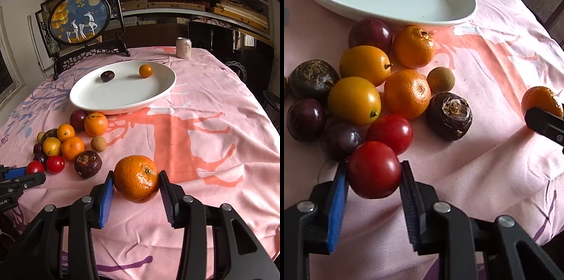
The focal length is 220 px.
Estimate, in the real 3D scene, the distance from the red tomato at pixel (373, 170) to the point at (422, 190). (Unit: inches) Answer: 1.0 inches
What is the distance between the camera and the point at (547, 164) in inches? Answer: 7.9 inches
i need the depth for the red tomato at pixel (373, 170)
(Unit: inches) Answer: 4.0 inches
